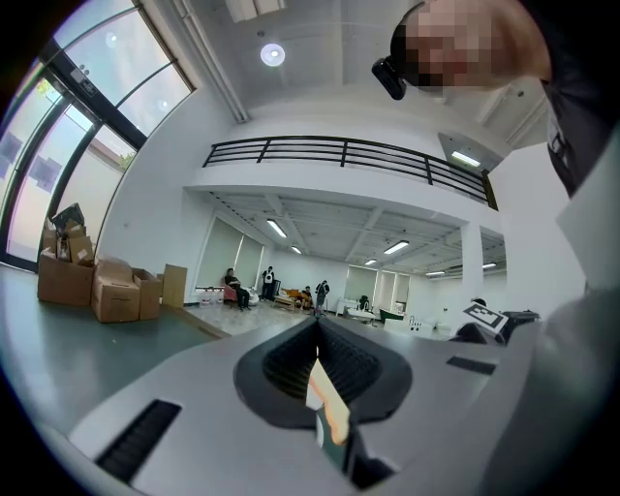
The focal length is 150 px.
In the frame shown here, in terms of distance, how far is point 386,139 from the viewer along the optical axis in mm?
2431

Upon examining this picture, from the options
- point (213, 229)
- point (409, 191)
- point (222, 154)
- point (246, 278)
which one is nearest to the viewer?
point (409, 191)

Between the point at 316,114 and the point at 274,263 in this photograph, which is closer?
the point at 316,114

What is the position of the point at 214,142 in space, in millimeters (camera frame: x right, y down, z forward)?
(-2419, -2584, 2784)

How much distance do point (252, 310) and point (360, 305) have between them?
478.6 cm

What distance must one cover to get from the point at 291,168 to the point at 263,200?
124.1 centimetres

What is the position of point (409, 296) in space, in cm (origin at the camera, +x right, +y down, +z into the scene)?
(501.8, 260.4, 652.4)

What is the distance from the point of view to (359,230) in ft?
10.490

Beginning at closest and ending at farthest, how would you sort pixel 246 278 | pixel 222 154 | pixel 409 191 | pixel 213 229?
pixel 409 191 → pixel 222 154 → pixel 213 229 → pixel 246 278

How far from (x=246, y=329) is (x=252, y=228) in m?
3.723

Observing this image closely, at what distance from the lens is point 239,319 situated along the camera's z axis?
3.355 m

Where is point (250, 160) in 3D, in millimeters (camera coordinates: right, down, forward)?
(-1205, -1693, 2501)

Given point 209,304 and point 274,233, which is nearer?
point 209,304

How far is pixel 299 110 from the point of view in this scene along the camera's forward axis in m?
2.804

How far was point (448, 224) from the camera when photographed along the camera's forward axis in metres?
2.214

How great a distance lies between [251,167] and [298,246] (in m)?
4.231

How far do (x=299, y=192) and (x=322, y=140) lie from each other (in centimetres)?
127.1

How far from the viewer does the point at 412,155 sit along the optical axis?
7.038ft

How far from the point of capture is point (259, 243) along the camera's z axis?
6400 mm

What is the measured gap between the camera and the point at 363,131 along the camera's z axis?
2.528m

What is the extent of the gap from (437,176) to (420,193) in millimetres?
906

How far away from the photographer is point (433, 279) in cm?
636.0

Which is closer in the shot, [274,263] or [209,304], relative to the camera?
[209,304]
